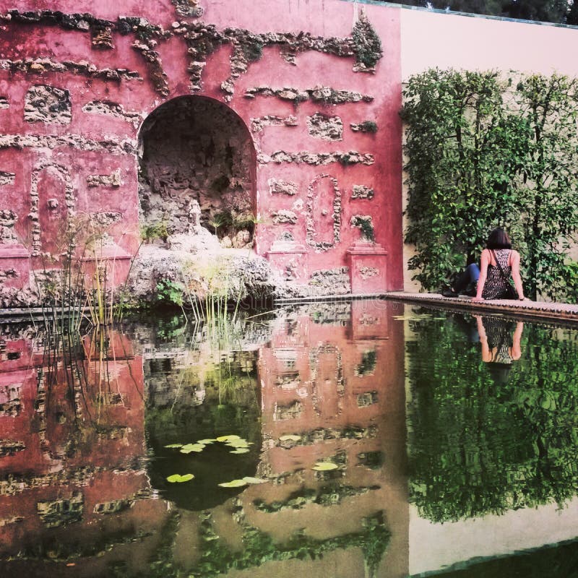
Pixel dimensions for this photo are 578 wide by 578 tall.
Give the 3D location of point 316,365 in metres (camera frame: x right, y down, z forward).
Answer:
(0.16, 0.45, 3.50)

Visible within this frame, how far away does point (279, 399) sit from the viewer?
2.71m

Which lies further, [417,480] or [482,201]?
[482,201]

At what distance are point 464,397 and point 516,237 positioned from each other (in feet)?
23.3

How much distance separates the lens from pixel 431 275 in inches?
357

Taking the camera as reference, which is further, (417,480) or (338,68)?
(338,68)

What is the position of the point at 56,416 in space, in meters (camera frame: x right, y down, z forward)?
(-0.97, 0.53, 2.49)

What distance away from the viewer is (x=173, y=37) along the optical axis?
26.8 ft

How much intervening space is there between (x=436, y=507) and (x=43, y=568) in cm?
97

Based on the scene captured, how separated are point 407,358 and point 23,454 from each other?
2.29 meters

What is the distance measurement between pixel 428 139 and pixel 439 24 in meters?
2.12

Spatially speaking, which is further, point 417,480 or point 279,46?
point 279,46

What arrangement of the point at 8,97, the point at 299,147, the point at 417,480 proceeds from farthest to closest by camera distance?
the point at 299,147 > the point at 8,97 > the point at 417,480

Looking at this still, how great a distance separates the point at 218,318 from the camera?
5871 millimetres

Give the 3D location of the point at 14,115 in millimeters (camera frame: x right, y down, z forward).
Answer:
(-3468, -2189, 7570)

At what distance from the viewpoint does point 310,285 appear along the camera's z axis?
8.92 metres

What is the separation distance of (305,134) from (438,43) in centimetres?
280

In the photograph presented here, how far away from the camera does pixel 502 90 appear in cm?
894

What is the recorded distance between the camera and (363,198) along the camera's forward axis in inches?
363

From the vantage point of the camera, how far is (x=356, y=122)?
9148mm

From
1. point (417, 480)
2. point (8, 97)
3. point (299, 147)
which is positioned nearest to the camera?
point (417, 480)

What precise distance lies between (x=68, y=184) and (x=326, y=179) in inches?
144

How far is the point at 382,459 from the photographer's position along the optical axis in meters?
1.91
